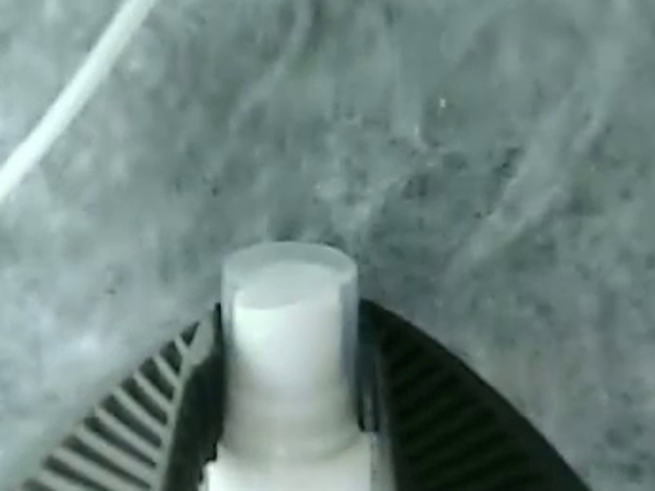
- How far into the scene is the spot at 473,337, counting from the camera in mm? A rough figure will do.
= 128
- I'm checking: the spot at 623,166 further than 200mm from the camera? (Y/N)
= N
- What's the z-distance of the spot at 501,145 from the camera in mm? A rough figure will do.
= 121
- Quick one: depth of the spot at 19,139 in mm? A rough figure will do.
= 124
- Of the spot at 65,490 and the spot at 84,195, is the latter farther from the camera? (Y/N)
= Y
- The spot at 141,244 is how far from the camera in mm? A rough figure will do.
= 127
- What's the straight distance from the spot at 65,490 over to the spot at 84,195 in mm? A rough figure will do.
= 47
